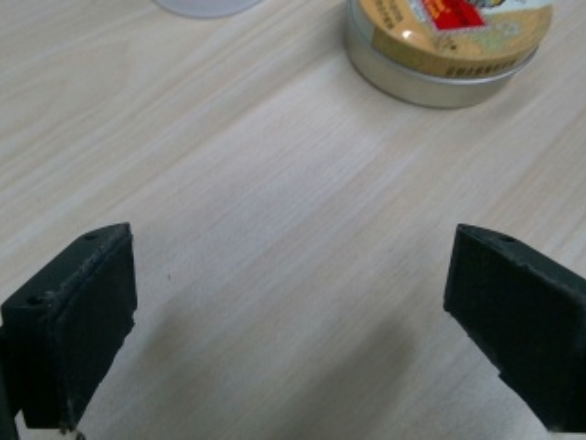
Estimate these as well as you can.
Of the two, the point at x=394, y=28 and the point at x=348, y=417, the one nearest the camera is the point at x=348, y=417.
Measured from the camera, the closer of the point at x=15, y=17 and the tin seen at x=447, y=46 is the tin seen at x=447, y=46.
From the camera, the point at x=332, y=358 is more distant than the point at x=48, y=398 by 52 millimeters.
The camera depth at the point at x=378, y=39 is 141 millimeters.
The distance between the camera and the point at x=206, y=182 comes out to 134 millimeters.
The estimated distance from the point at x=378, y=39 to the tin seen at x=447, y=46 is 23 millimeters.
